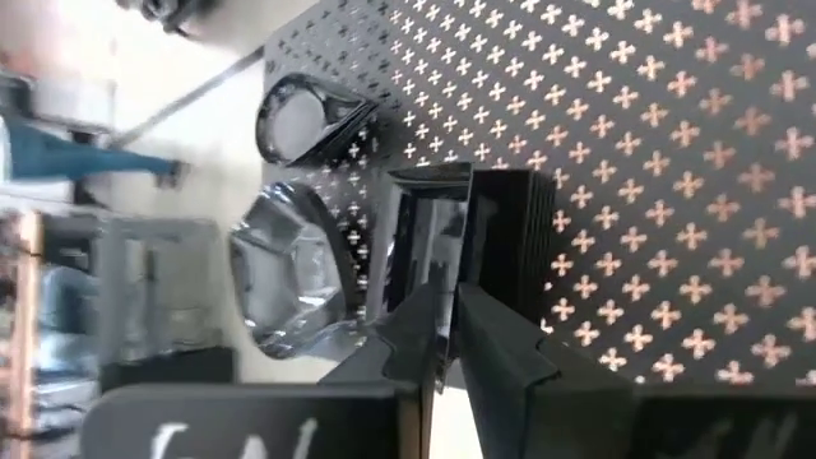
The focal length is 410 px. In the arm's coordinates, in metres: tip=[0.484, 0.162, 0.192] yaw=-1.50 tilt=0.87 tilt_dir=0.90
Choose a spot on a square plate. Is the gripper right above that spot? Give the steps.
Square plate: pixel (440, 242)
Going straight down, the gripper lands at: (534, 307)
Error right in the picture ≈ -0.030 m
Error up in the picture ≈ 0.025 m
Picture right, in the arm's axes = (cos(yaw), sin(yaw)) = (cos(-1.50), sin(-1.50)) = (0.071, -0.997)
Picture up, in the arm's axes = (-sin(yaw), cos(yaw)) = (0.997, 0.071)
Move = error right × picture right + error up × picture up = -0.030 × (0.071, -0.997) + 0.025 × (0.997, 0.071) = (0.023, 0.032) m
Target = tip + move = (0.484, 0.162) + (0.023, 0.032) = (0.507, 0.194) m
Length of the move = √(0.023² + 0.032²) = 0.039 m
Lined up (within 0.02 m)? 0.039 ≥ 0.02, so no
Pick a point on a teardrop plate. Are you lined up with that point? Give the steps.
Teardrop plate: pixel (304, 117)
Going straight down, the gripper lands at: (534, 307)
Error right in the picture ≈ -0.130 m
Error up in the picture ≈ 0.112 m
Picture right, in the arm's axes = (cos(yaw), sin(yaw)) = (cos(-1.50), sin(-1.50)) = (0.071, -0.997)
Picture up, in the arm's axes = (-sin(yaw), cos(yaw)) = (0.997, 0.071)
Move = error right × picture right + error up × picture up = -0.130 × (0.071, -0.997) + 0.112 × (0.997, 0.071) = (0.102, 0.138) m
Target = tip + move = (0.484, 0.162) + (0.102, 0.138) = (0.586, 0.300) m
Length of the move = √(0.102² + 0.138²) = 0.172 m
Lined up (within 0.02 m)? 0.172 ≥ 0.02, so no
